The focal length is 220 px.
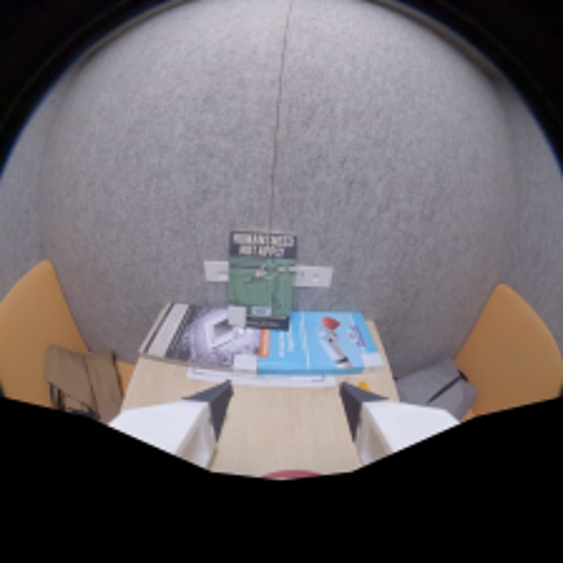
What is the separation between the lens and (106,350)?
64.3 cm

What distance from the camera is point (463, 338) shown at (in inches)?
25.86

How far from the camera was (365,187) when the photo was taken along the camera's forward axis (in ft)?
1.333

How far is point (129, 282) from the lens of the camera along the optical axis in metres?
0.504

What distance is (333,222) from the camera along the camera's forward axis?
1.457 ft

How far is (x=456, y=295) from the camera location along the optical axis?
1.800 feet

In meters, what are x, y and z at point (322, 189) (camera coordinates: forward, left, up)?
(0.411, -0.084, 0.189)

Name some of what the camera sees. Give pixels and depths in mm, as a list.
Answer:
- pale wooden table (282, 420): 314 mm
- grey felt wall (378, 164): 381 mm

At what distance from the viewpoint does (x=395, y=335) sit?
0.607 meters

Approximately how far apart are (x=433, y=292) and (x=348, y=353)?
0.350m

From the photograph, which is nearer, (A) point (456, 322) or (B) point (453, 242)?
(B) point (453, 242)

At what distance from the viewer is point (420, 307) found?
0.562 metres

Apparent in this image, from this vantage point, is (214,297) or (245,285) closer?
(245,285)

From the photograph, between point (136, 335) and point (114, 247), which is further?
point (136, 335)

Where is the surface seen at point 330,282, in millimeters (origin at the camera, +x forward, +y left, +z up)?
(511, -115, 1)

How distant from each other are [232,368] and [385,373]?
318mm

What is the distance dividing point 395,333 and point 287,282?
0.400m

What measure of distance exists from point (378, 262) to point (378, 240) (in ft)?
0.189
